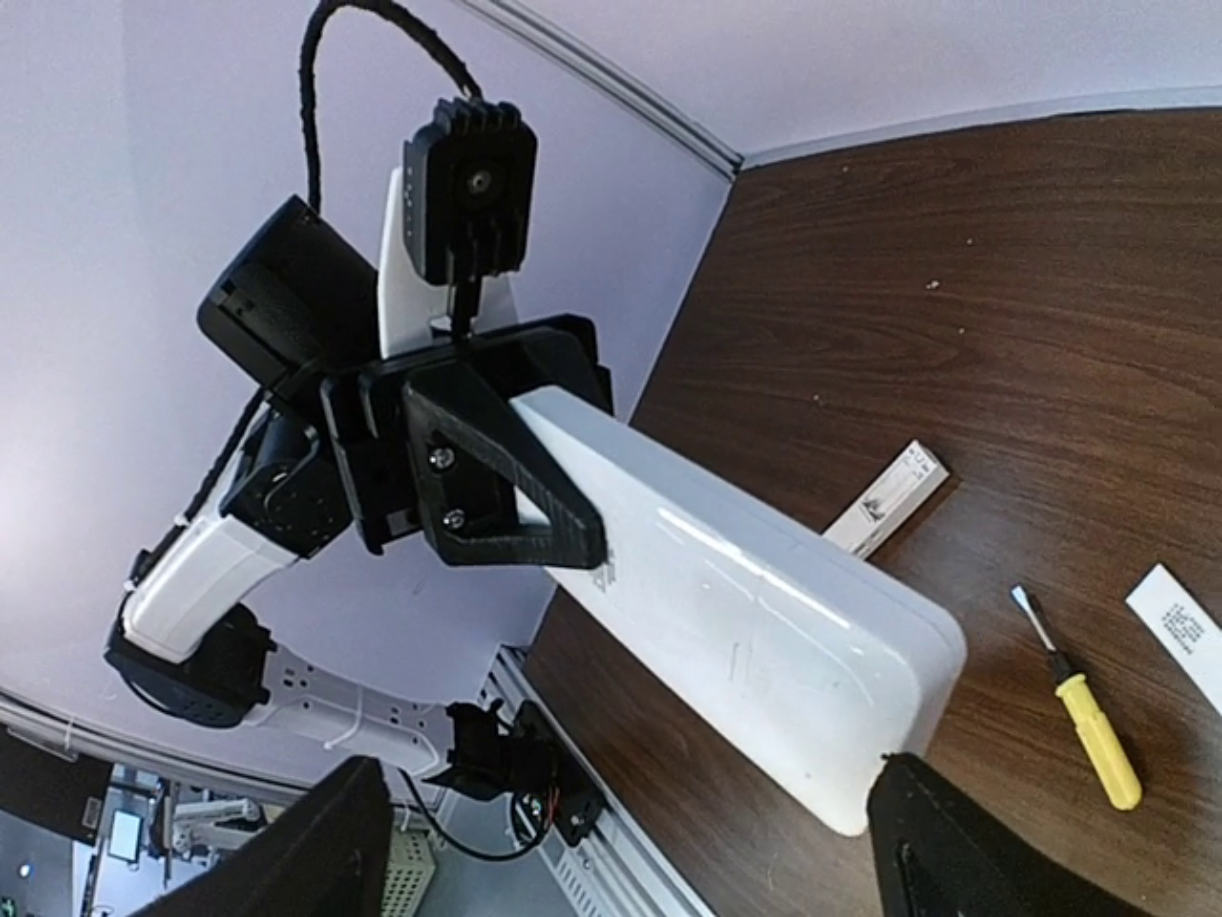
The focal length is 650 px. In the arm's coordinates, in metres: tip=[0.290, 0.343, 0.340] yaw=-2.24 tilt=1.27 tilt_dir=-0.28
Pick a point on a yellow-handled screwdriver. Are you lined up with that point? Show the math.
Yellow-handled screwdriver: at (1096, 734)
Where the gripper would land if lowered straight down: (807, 808)
Offset right in the picture ≈ 0.005 m
Offset up in the picture ≈ 0.026 m
Picture right, in the arm's axes = (cos(yaw), sin(yaw)) = (cos(-2.24), sin(-2.24)) = (-0.620, -0.784)
Picture up, in the arm's axes = (-sin(yaw), cos(yaw)) = (0.784, -0.620)
Move = offset right × picture right + offset up × picture up = 0.005 × (-0.620, -0.784) + 0.026 × (0.784, -0.620) = (0.017, -0.020) m
Target = tip + move = (0.290, 0.343) + (0.017, -0.020) = (0.307, 0.323) m
Length of the move = √(0.017² + (-0.020)²) = 0.026 m
Lined up (within 0.02 m)? 0.026 ≥ 0.02, so no
